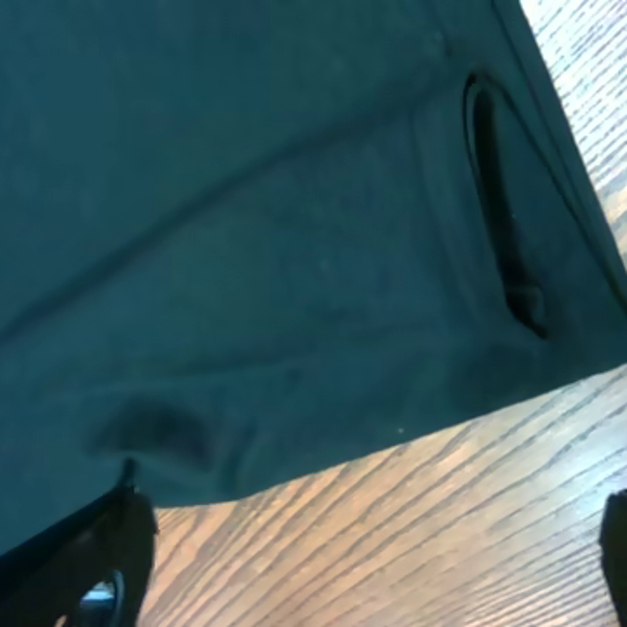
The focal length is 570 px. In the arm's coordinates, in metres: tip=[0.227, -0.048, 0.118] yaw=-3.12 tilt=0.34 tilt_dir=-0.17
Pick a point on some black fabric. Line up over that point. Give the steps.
Black fabric: pixel (220, 251)
Where the gripper would land: (492, 289)
Error right in the image: about -0.118 m
Error up in the image: about 0.003 m
Image right, in the arm's axes = (cos(yaw), sin(yaw)) = (cos(-3.12), sin(-3.12)) = (-1.000, -0.022)
Image up, in the arm's axes = (-sin(yaw), cos(yaw)) = (0.022, -1.000)
Move = error right * image right + error up * image up = -0.118 * (-1.000, -0.022) + 0.003 * (0.022, -1.000) = (0.118, 0.000) m
Target = tip + move = (0.227, -0.048) + (0.118, 0.000) = (0.345, -0.048) m
Distance to move = sqrt(0.118^2 + 0.000^2) = 0.118 m
Lined up to begin with (within 0.02 m)? 0.118 >= 0.02, so no
